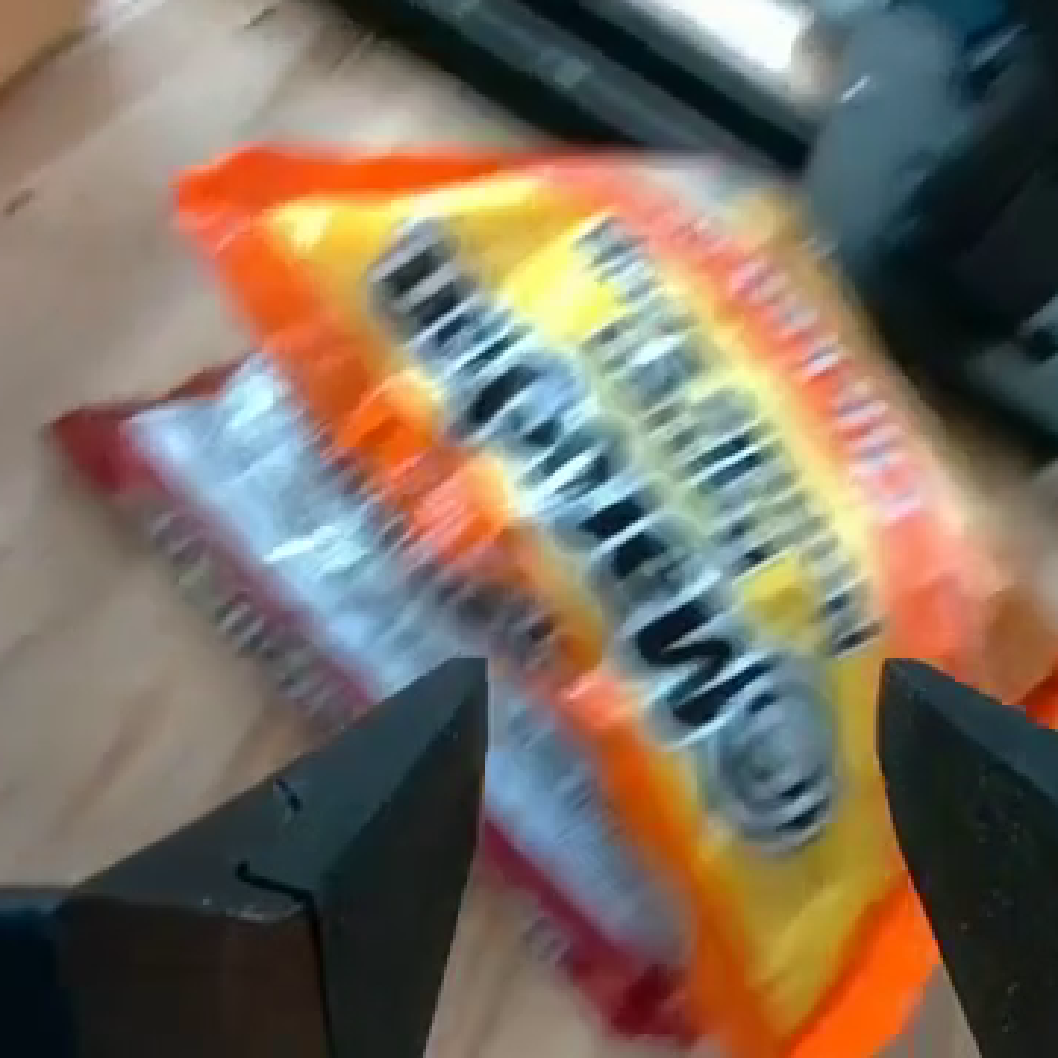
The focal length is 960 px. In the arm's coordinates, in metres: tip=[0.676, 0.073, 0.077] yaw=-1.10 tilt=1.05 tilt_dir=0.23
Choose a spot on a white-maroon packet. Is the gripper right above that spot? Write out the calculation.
White-maroon packet: pixel (298, 636)
Where the gripper would land: (603, 794)
Gap right in the picture ≈ -0.043 m
Gap up in the picture ≈ 0.028 m
Picture right, in the arm's axes = (cos(yaw), sin(yaw)) = (cos(-1.10), sin(-1.10)) = (0.454, -0.891)
Picture up, in the arm's axes = (-sin(yaw), cos(yaw)) = (0.891, 0.454)
Move = gap right · picture right + gap up · picture up = -0.043 · (0.454, -0.891) + 0.028 · (0.891, 0.454) = (0.005, 0.051) m
Target = tip + move = (0.676, 0.073) + (0.005, 0.051) = (0.681, 0.124) m
Distance to move = √(0.005² + 0.051²) = 0.051 m
Lined up (within 0.02 m)? 0.051 ≥ 0.02, so no
